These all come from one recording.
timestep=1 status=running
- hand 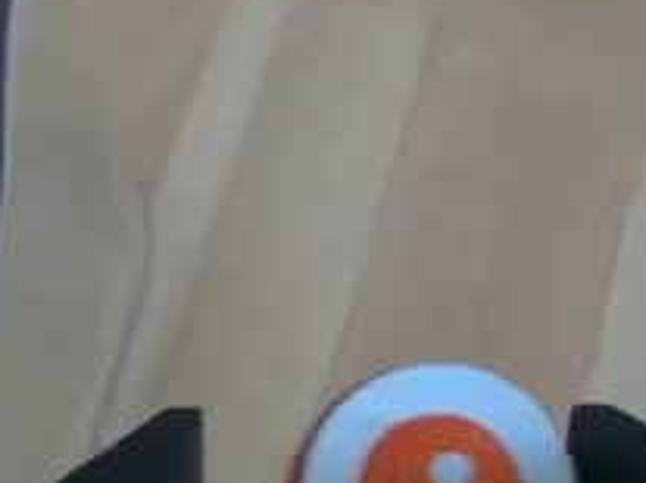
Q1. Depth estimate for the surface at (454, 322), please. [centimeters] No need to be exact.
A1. Approximately 21 cm.

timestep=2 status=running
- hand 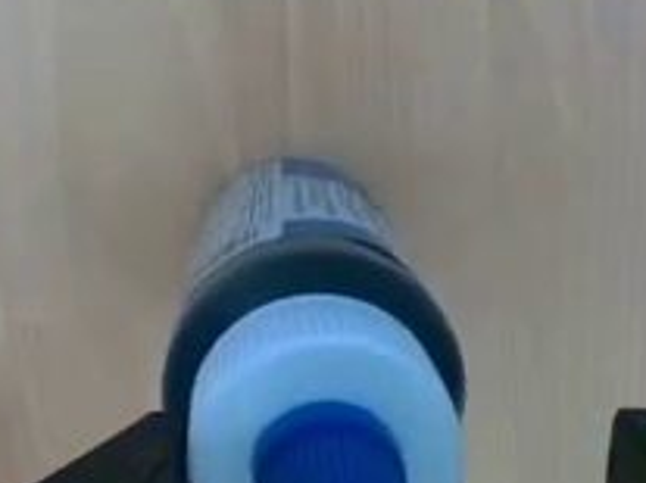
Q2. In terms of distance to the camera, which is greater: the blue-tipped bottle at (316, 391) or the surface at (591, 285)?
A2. The surface at (591, 285).

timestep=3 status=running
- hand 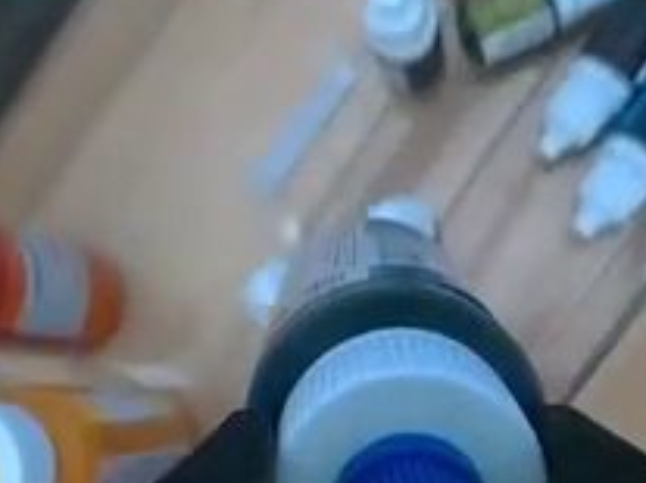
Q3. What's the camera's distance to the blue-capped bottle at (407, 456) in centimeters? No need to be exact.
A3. Approximately 9 cm.

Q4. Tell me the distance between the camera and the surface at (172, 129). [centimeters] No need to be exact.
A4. Approximately 31 cm.

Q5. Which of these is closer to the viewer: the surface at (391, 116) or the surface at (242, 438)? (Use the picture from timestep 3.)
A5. The surface at (242, 438).

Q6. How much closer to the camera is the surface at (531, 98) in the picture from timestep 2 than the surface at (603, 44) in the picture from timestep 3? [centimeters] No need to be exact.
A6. 7 cm.

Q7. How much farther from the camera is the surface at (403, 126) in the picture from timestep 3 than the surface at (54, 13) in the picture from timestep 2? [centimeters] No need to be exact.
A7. 11 cm.

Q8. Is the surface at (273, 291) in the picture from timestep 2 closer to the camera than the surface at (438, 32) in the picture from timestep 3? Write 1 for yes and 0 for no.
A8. 1

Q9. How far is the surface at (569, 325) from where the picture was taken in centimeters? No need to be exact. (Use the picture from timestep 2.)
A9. Approximately 21 cm.

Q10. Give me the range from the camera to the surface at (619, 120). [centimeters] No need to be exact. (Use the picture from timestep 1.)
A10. Approximately 22 cm.

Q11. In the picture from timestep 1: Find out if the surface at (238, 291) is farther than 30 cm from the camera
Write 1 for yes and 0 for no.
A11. 0

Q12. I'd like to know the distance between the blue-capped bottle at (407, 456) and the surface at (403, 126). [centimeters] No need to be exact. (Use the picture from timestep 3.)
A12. Approximately 21 cm.

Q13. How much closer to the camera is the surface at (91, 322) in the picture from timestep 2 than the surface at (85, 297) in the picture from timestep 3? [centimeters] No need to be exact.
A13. 7 cm.

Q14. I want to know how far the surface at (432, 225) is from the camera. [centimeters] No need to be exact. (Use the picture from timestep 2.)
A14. Approximately 20 cm.

